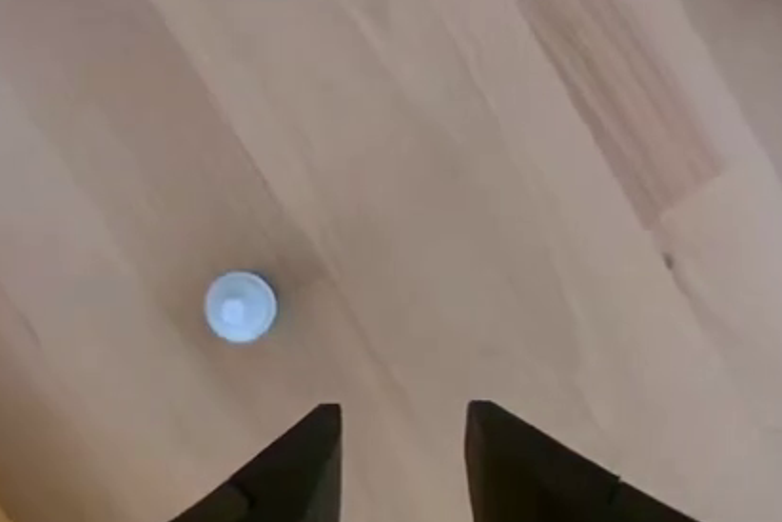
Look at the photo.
How much distance separates the camera from the white-capped bottle located at 238,305? Roughly is fine. Tell me briefly.
About 150 millimeters.
Would you mind estimating how wide the white-capped bottle located at 238,305 is? Roughly is fine. Tell me briefly.
Probably around 18 millimeters.
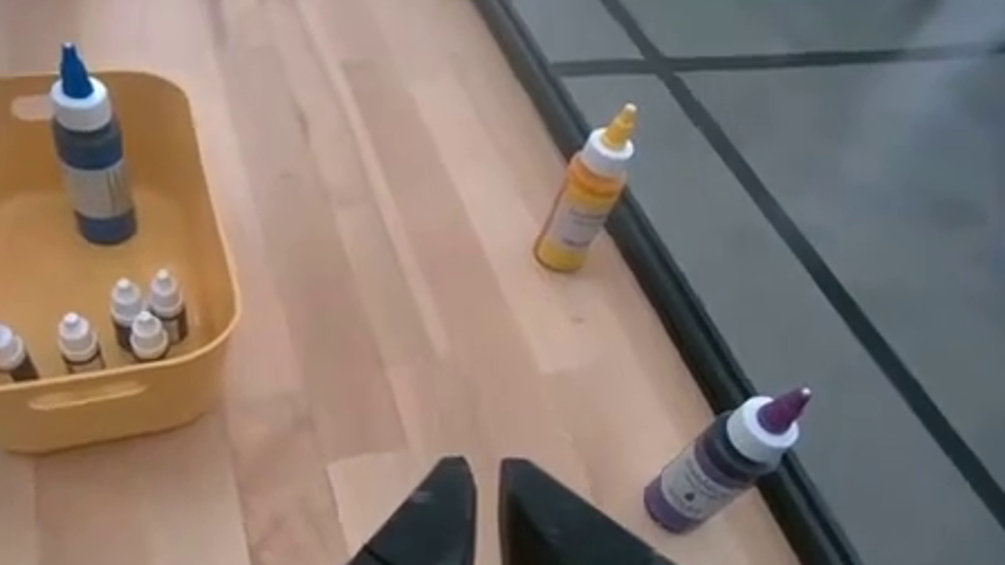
How much distance separates the camera from the taller blue bottle located at 88,151? Roughly is fine. Tell me briefly.
About 381 millimeters.
Would you mind estimating how wide the taller blue bottle located at 88,151 is? Roughly is fine. Tell me briefly.
Probably around 33 millimeters.
